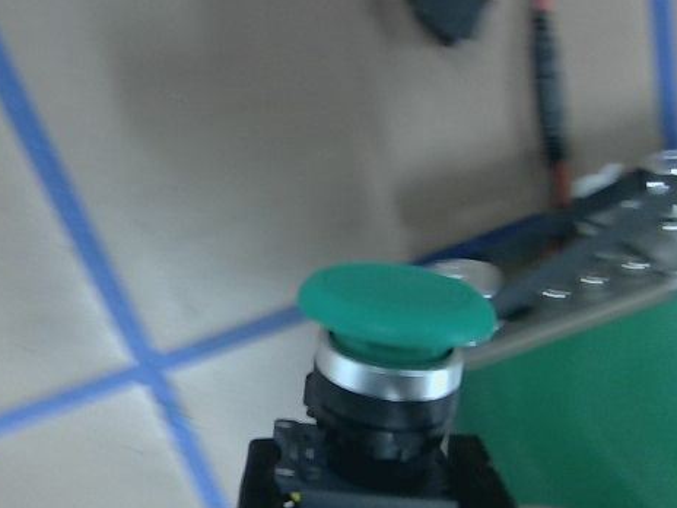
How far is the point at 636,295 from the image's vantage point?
234 mm

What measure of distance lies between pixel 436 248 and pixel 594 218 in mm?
67

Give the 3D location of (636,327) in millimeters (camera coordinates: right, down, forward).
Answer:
(103, 25, 238)

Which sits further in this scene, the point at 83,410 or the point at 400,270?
the point at 83,410

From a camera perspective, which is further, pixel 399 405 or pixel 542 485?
pixel 542 485

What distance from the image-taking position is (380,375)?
125mm

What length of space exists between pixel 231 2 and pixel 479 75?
0.099 metres

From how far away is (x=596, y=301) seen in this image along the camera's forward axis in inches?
9.24

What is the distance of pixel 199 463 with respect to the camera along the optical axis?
12.24 inches

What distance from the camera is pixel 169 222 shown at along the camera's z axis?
0.262 metres

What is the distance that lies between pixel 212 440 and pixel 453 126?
0.570 ft

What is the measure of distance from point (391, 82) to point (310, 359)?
0.410ft

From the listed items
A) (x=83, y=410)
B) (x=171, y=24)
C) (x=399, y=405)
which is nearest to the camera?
(x=399, y=405)

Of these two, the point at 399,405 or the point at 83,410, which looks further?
the point at 83,410

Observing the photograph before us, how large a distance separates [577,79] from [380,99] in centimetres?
8.2

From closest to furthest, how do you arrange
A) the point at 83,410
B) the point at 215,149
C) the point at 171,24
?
the point at 171,24
the point at 215,149
the point at 83,410

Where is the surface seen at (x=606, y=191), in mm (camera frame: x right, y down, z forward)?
(101, -24, 261)

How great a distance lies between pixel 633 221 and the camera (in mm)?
244

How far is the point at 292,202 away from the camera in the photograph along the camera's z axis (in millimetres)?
269

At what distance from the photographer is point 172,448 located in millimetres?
305

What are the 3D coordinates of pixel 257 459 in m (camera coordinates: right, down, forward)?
(-0.017, 0.044, 0.145)

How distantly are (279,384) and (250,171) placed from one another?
100 millimetres

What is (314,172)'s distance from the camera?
0.266 m
